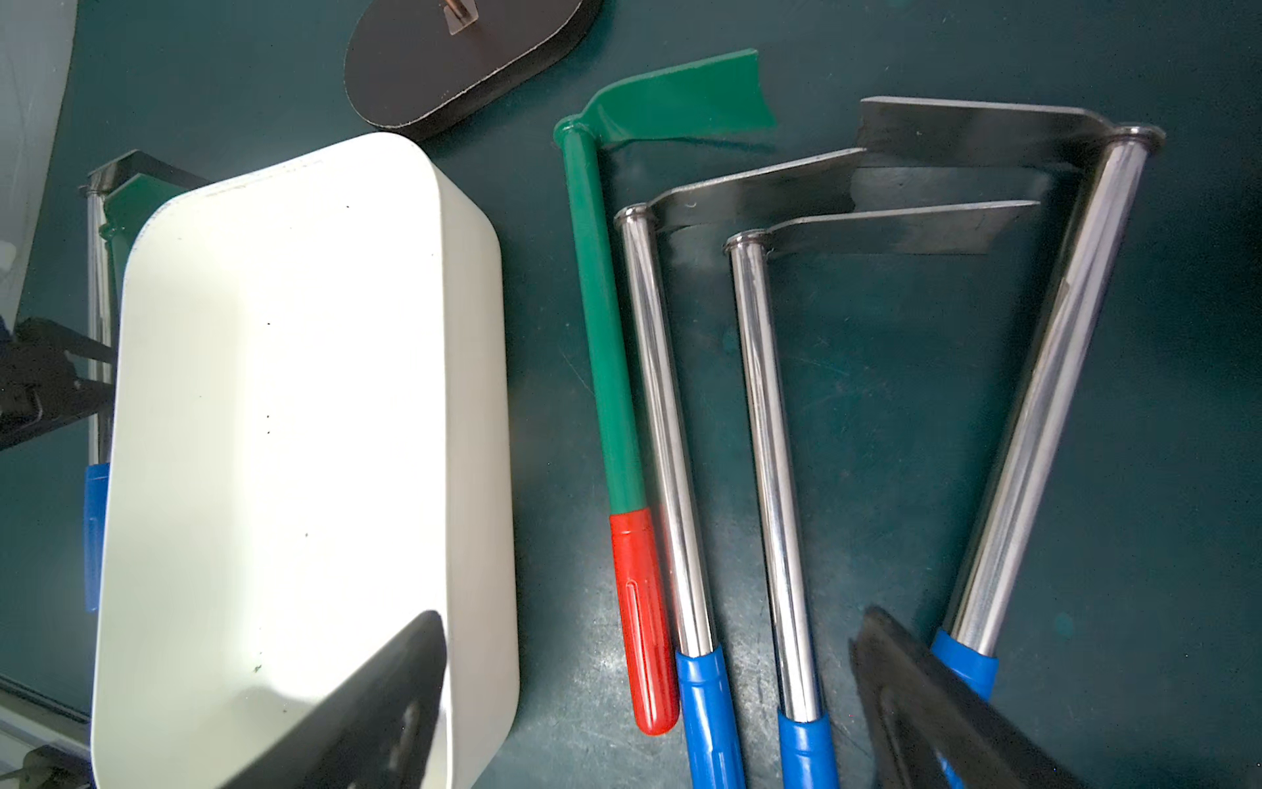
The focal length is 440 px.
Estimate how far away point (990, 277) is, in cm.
24.0
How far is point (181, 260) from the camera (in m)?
0.313
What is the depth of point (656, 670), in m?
0.242
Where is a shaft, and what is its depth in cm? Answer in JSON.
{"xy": [786, 584], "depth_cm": 23.1}
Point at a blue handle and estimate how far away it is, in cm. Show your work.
Position in the image: (716, 763)
Edges: (685, 724), (734, 717)
Span in the image = √((734 − 685)² + (724 − 717)²) = 49 px
True span ≈ 2.6 cm
Depth = focal length × true span ÷ span in the image = 440 × 2.6 ÷ 49 = 23.3 cm
